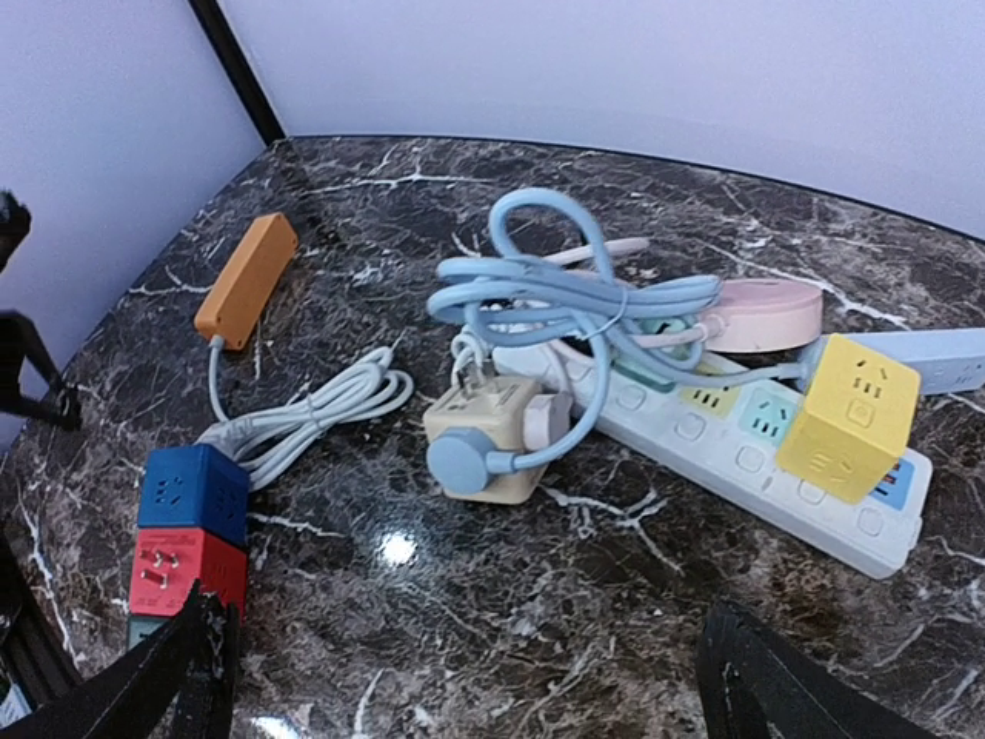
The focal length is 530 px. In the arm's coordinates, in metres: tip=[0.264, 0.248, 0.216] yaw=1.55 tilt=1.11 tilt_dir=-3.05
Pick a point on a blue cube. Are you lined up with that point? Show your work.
Blue cube: at (196, 488)
Where the gripper would land if lowered vertically: (564, 686)
Error right in the picture ≈ -0.221 m
Error up in the picture ≈ 0.108 m
Picture right, in the arm's axes = (cos(yaw), sin(yaw)) = (cos(1.55), sin(1.55)) = (0.021, 1.000)
Picture up, in the arm's axes = (-sin(yaw), cos(yaw)) = (-1.000, 0.021)
Move = error right * picture right + error up * picture up = -0.221 * (0.021, 1.000) + 0.108 * (-1.000, 0.021) = (-0.113, -0.219) m
Target = tip + move = (0.264, 0.248) + (-0.113, -0.219) = (0.151, 0.029) m
Distance to move = sqrt((-0.113)^2 + (-0.219)^2) = 0.246 m
Lined up (within 0.02 m)? 0.246 >= 0.02, so no
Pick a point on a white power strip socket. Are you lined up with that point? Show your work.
White power strip socket: at (719, 438)
Where the gripper would land if lowered vertically: (564, 686)
Error right in the picture ≈ 0.104 m
Error up in the picture ≈ 0.128 m
Picture right, in the arm's axes = (cos(yaw), sin(yaw)) = (cos(1.55), sin(1.55)) = (0.021, 1.000)
Picture up, in the arm's axes = (-sin(yaw), cos(yaw)) = (-1.000, 0.021)
Move = error right * picture right + error up * picture up = 0.104 * (0.021, 1.000) + 0.128 * (-1.000, 0.021) = (-0.126, 0.107) m
Target = tip + move = (0.264, 0.248) + (-0.126, 0.107) = (0.138, 0.355) m
Distance to move = sqrt((-0.126)^2 + 0.107^2) = 0.165 m
Lined up (within 0.02 m)? 0.165 >= 0.02, so no
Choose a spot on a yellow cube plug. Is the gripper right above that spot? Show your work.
Yellow cube plug: at (850, 431)
Where the gripper would land if lowered vertically: (564, 686)
Error right in the picture ≈ 0.155 m
Error up in the picture ≈ 0.088 m
Picture right, in the arm's axes = (cos(yaw), sin(yaw)) = (cos(1.55), sin(1.55)) = (0.021, 1.000)
Picture up, in the arm's axes = (-sin(yaw), cos(yaw)) = (-1.000, 0.021)
Move = error right * picture right + error up * picture up = 0.155 * (0.021, 1.000) + 0.088 * (-1.000, 0.021) = (-0.085, 0.157) m
Target = tip + move = (0.264, 0.248) + (-0.085, 0.157) = (0.179, 0.405) m
Distance to move = sqrt((-0.085)^2 + 0.157^2) = 0.179 m
Lined up (within 0.02 m)? 0.179 >= 0.02, so no
